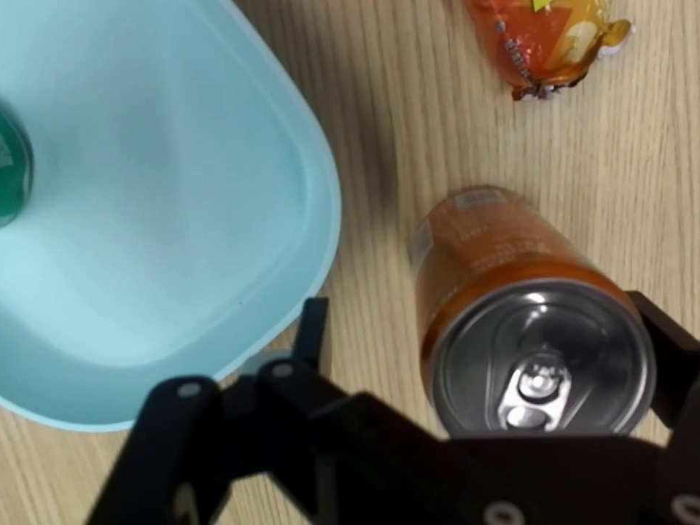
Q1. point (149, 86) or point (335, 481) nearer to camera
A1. point (335, 481)

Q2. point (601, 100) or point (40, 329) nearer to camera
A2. point (601, 100)

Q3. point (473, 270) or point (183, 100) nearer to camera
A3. point (473, 270)

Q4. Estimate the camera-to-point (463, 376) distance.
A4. about 13.7 cm

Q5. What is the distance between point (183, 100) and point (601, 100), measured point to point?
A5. about 16.3 cm

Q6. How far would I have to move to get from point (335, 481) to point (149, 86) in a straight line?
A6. about 17.7 cm

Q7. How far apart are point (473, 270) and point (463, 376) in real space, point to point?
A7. about 2.8 cm

